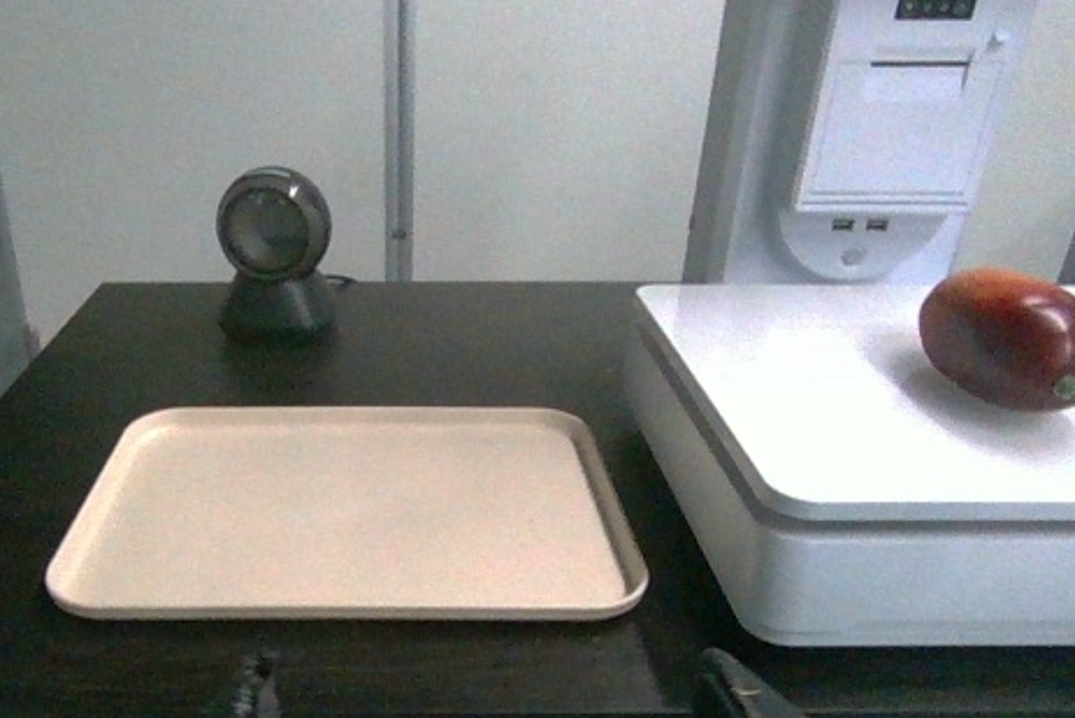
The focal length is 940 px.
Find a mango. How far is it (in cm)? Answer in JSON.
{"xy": [1018, 338], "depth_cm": 41.9}
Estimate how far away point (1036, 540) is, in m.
0.38
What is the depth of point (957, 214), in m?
0.64
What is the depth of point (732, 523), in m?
0.42
